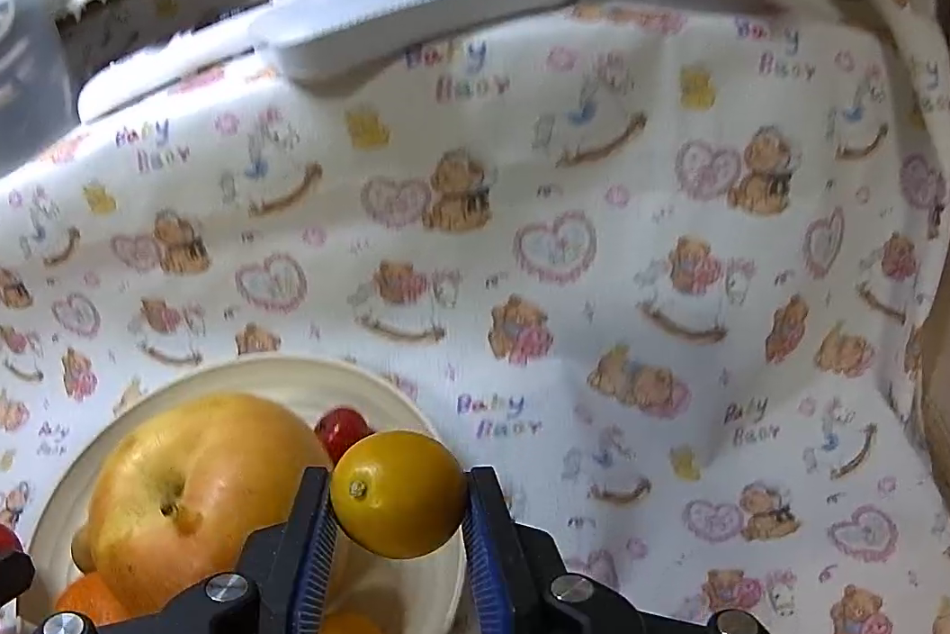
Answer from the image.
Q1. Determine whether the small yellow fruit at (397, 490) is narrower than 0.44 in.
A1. Nope.

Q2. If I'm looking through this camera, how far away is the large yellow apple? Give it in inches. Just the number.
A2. 5.6

